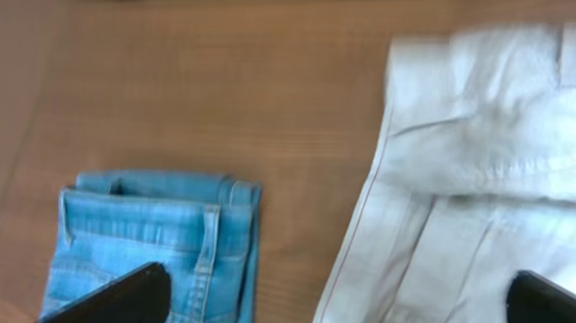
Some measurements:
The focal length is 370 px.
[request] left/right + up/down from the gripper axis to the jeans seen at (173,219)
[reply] Left 13.6cm, down 10.6cm.
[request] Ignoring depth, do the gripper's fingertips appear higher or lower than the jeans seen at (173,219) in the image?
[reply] Lower.
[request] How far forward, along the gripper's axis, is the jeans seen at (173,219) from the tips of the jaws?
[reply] 17.2cm.
